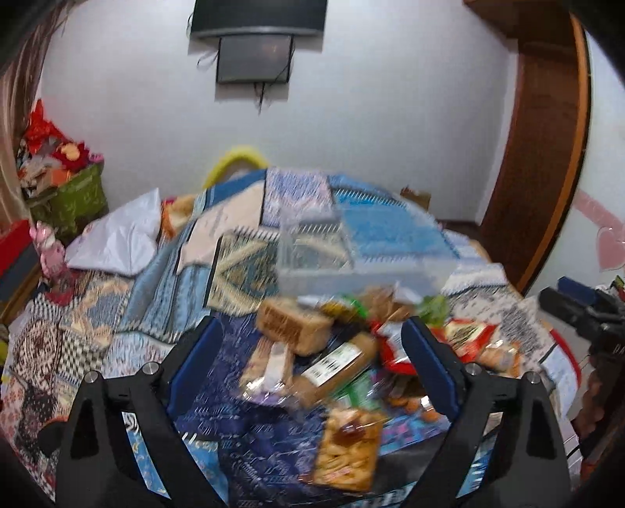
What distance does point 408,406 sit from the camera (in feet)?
0.605

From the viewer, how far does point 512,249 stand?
5.030 feet

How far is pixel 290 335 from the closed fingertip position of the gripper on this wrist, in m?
0.123

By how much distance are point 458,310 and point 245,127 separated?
1342 mm

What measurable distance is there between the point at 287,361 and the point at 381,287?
0.149 m

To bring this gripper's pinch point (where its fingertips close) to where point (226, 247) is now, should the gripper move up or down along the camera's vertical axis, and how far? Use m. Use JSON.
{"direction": "up", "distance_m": 0.043}

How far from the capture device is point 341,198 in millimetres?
592

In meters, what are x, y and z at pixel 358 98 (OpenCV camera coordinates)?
(0.273, -0.927, 1.217)

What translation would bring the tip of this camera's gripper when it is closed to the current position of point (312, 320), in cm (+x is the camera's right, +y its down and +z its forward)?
(-0.1, 3.6, 11.1)

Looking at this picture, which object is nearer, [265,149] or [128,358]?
[128,358]

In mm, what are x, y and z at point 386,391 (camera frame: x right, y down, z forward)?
(73, 139, 203)

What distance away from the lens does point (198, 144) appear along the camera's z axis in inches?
46.74

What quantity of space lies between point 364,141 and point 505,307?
53.13 inches

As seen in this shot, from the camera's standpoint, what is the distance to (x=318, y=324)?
24.2 centimetres

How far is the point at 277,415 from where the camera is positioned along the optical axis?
0.191 meters

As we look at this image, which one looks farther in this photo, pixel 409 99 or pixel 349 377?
pixel 409 99

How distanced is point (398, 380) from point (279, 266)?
186 mm

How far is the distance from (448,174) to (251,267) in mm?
1841

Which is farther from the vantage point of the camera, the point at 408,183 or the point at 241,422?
the point at 408,183

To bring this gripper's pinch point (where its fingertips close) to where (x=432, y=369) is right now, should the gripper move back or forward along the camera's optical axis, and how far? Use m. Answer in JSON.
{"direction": "back", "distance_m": 0.057}

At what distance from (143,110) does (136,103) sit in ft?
0.248

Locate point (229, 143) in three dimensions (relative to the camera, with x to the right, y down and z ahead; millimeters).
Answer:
(-488, -630, 1236)

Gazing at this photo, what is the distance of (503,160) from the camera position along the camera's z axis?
152.6 centimetres

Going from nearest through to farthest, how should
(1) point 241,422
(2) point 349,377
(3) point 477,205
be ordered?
(1) point 241,422 → (2) point 349,377 → (3) point 477,205

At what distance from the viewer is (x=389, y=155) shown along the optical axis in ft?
4.832

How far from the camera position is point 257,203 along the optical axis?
52.8 centimetres

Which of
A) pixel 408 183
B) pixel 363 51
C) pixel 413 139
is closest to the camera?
pixel 363 51
